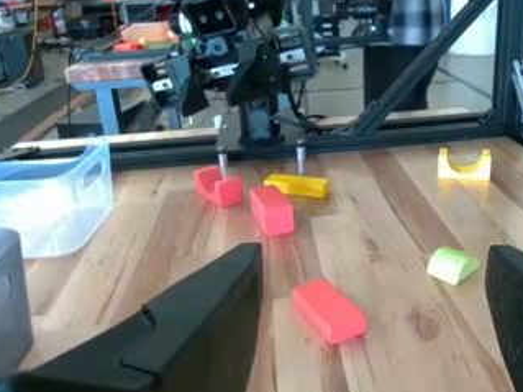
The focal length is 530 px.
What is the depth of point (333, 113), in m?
0.840
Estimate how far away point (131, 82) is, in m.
1.644
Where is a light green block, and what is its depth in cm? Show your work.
Location: (451, 264)
Edges: (431, 257), (470, 274)
Size in pixels = sqrt((470 - 431)^2 + (274 - 257)^2) = 43 px
True size ≈ 3.4 cm
Depth = focal length * true size / size in pixels = 530 * 3.4 / 43 = 41.9 cm
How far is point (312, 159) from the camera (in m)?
0.718
